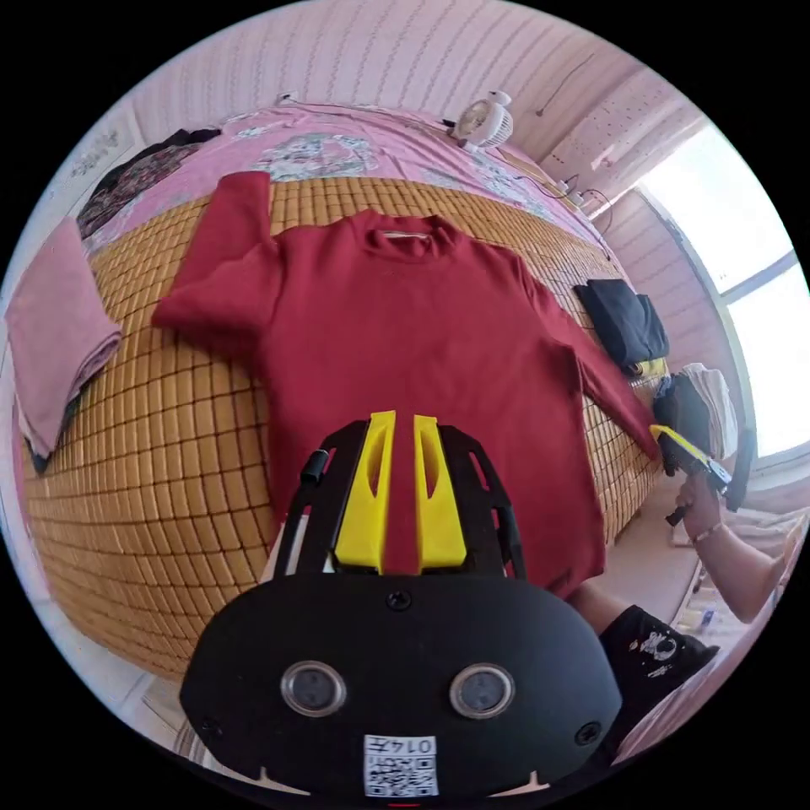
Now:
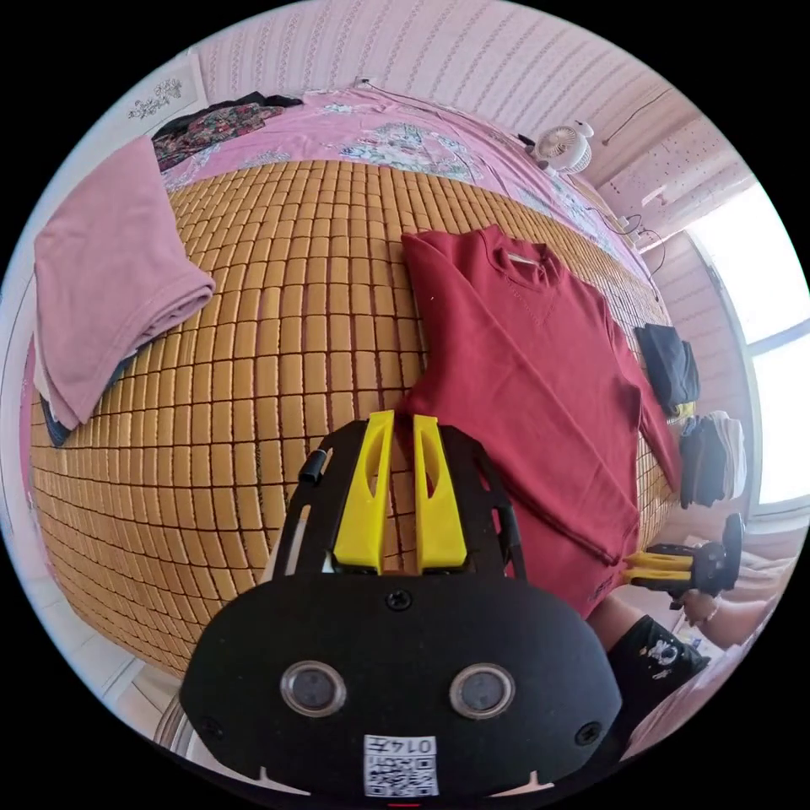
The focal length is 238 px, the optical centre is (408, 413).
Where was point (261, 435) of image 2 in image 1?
[151, 449]
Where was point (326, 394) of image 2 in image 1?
[191, 407]
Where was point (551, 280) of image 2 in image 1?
[442, 249]
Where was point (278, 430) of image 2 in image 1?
[161, 444]
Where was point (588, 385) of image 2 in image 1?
[497, 353]
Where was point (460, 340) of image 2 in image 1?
[298, 333]
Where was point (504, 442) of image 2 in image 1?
hidden
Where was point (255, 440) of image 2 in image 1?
[148, 454]
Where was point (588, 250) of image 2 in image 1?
[509, 216]
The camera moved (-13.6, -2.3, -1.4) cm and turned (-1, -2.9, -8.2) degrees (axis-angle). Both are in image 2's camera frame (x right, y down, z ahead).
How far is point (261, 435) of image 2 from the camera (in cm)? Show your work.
Match in image 1: (151, 449)
Lens distortion: too large to triangulate
Depth by eye ≈ 18.8 cm
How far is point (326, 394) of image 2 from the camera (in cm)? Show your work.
Match in image 1: (191, 407)
Lens distortion: too large to triangulate
Depth by eye ≈ 21.0 cm
